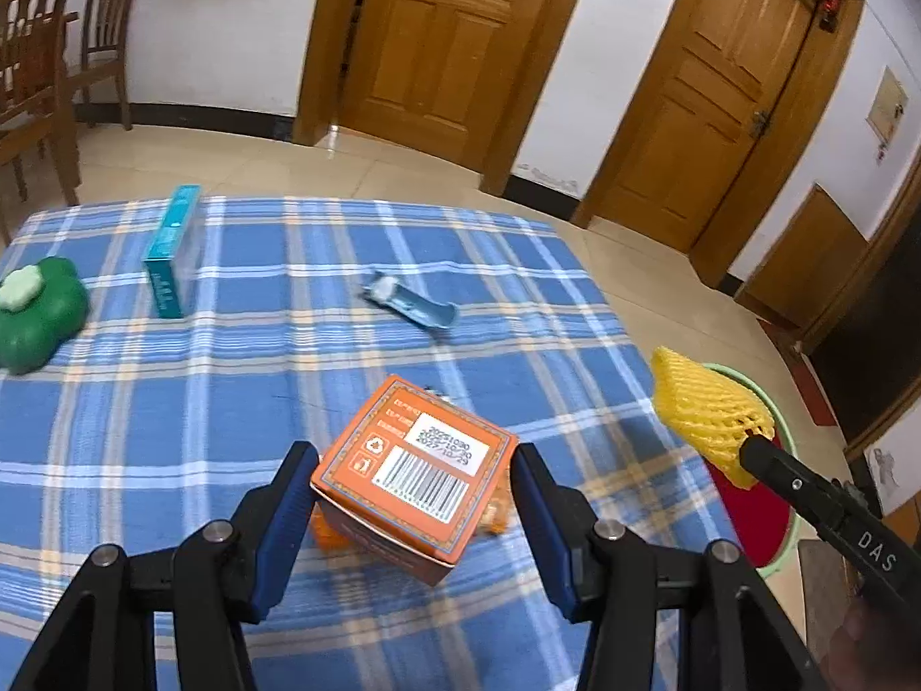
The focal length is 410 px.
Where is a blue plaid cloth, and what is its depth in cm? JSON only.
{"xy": [146, 429], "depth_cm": 18.1}
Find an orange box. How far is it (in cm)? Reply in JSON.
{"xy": [407, 480], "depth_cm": 10.2}
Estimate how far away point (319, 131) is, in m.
1.703
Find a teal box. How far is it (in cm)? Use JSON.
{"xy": [175, 250], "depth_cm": 20.7}
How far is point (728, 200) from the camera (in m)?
1.699
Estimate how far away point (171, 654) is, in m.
0.115
